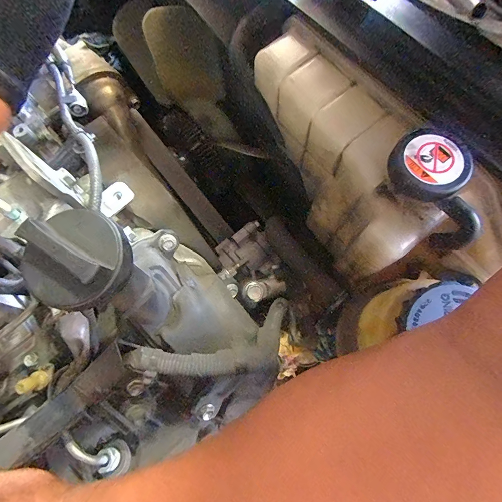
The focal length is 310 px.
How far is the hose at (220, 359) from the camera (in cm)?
24.8
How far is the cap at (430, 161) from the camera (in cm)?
20.6
